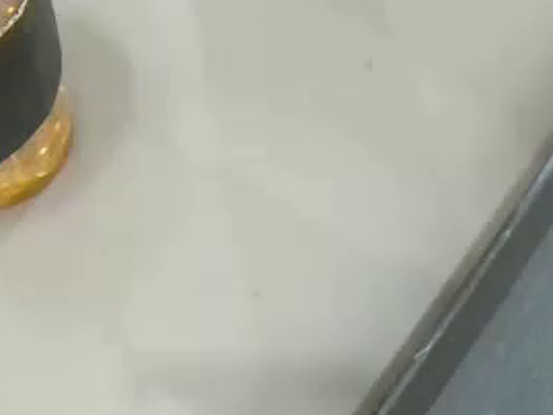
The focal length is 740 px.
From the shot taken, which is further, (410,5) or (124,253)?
(410,5)

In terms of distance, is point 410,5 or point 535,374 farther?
point 410,5

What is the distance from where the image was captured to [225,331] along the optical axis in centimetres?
24.7

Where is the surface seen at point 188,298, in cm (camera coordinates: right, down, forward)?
(-3.0, 3.0, 25.0)

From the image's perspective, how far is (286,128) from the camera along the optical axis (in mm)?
269

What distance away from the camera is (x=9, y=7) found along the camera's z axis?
0.151m

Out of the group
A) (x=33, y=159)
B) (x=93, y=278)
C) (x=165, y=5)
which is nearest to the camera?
(x=33, y=159)

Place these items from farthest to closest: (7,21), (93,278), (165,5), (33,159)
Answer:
1. (165,5)
2. (93,278)
3. (33,159)
4. (7,21)

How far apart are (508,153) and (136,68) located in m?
0.142

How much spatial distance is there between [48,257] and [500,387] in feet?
0.537

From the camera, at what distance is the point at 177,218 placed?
10.14 inches

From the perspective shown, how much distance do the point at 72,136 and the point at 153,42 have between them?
4.7 centimetres

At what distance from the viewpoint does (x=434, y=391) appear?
0.793 feet

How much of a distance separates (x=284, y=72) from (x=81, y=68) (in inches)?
2.99

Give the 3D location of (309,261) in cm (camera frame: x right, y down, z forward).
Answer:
(1.1, 1.9, 25.6)

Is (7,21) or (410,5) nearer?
(7,21)

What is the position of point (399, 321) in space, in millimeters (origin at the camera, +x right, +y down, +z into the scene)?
(42, 39, 251)

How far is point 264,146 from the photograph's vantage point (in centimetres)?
26.7

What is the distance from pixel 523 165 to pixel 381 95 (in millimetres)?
60

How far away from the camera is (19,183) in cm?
23.8

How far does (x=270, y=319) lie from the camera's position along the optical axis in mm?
249

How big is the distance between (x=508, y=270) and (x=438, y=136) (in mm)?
56

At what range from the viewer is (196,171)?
263mm
